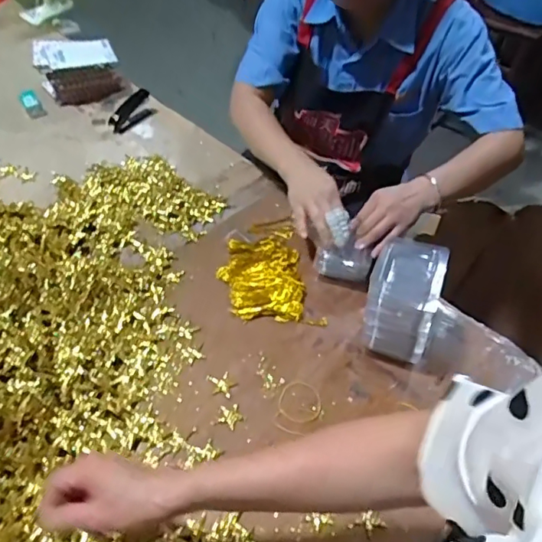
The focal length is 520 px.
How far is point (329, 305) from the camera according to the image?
769 millimetres

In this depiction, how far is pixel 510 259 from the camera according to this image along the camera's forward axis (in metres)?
1.21

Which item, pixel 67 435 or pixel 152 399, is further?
pixel 152 399

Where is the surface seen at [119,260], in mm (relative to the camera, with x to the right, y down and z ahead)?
(-232, -16, 805)

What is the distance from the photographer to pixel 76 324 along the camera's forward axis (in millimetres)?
668

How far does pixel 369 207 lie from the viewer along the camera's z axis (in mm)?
772

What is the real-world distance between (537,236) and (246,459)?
0.95 meters

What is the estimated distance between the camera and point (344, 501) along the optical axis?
16.33 inches

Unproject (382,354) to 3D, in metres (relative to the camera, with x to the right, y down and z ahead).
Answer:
(0.151, 0.113, 0.710)

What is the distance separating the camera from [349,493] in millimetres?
414

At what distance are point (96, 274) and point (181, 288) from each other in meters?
0.12

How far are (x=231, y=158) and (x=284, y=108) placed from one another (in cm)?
23.5

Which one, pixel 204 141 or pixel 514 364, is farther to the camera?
pixel 204 141

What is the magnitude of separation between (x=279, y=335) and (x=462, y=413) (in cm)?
38.6

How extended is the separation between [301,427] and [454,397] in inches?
11.78

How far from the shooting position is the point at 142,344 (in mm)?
694

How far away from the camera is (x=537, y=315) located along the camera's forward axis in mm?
1359

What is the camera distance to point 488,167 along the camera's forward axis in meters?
0.81

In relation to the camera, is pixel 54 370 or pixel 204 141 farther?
pixel 204 141

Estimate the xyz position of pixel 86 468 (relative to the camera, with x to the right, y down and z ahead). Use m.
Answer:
(-0.154, 0.165, 0.439)

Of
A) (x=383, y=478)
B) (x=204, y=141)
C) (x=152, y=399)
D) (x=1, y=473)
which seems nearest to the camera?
(x=383, y=478)

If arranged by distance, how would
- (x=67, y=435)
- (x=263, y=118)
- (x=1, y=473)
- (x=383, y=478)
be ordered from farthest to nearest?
(x=263, y=118) → (x=67, y=435) → (x=1, y=473) → (x=383, y=478)

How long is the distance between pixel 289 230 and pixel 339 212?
97 millimetres
